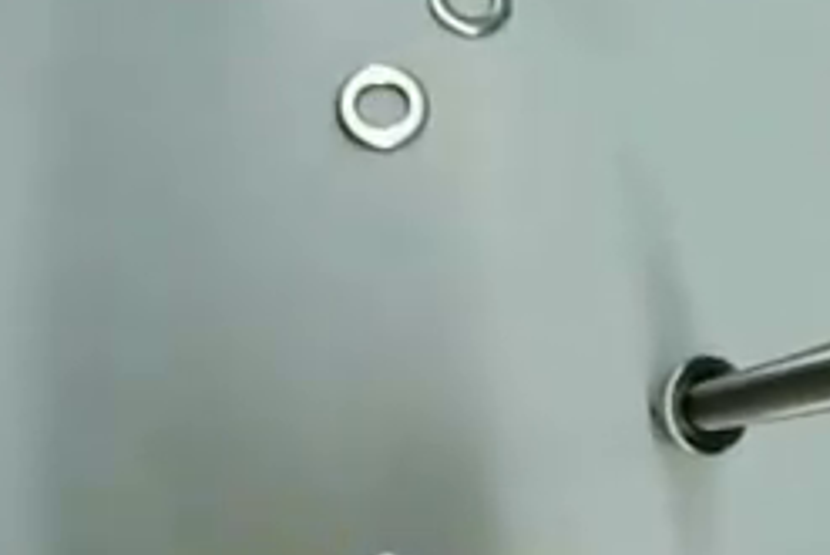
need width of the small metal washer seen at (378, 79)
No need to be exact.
2 cm.
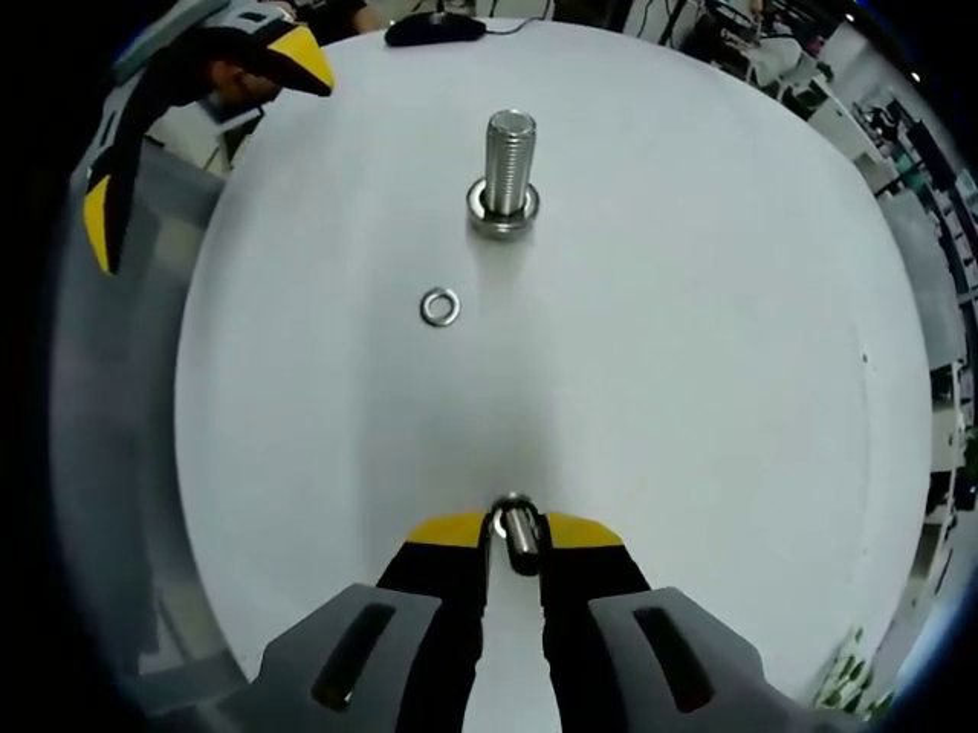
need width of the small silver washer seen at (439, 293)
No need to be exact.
2 cm.
